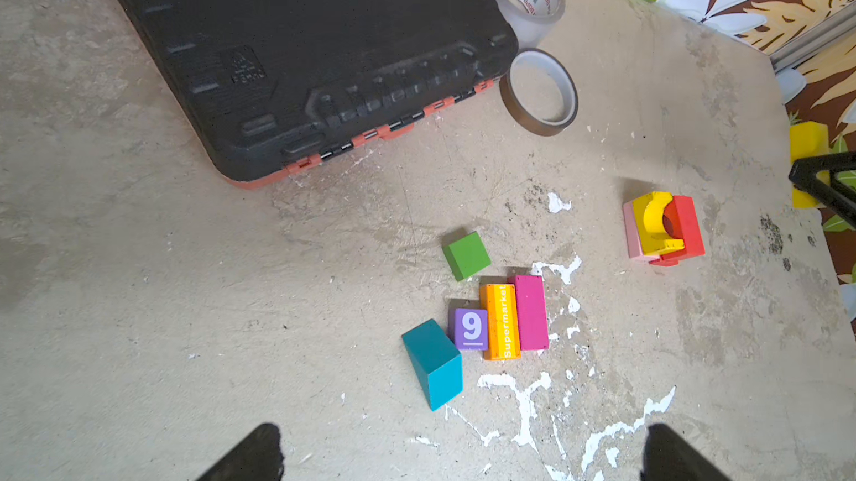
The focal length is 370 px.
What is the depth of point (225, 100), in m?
0.224
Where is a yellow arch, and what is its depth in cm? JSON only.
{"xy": [654, 215], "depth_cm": 40.2}
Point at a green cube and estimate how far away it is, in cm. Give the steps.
Pixel: (466, 255)
Edge pixels: (449, 265), (485, 248)
Span in pixels = √((485 − 449)² + (265 − 248)²) = 40 px
Real span ≈ 3.5 cm
Distance = focal length × real span / span in pixels = 370 × 3.5 / 40 = 32.4 cm
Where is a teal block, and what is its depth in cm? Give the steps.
Pixel: (433, 362)
Edge pixels: (415, 372), (461, 354)
Span in pixels = √((461 − 415)² + (372 − 354)²) = 49 px
Real span ≈ 3.5 cm
Distance = focal length × real span / span in pixels = 370 × 3.5 / 49 = 26.4 cm
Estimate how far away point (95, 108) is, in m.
0.244
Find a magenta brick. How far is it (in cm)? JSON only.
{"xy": [530, 312], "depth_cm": 32.4}
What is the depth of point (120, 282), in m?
0.227
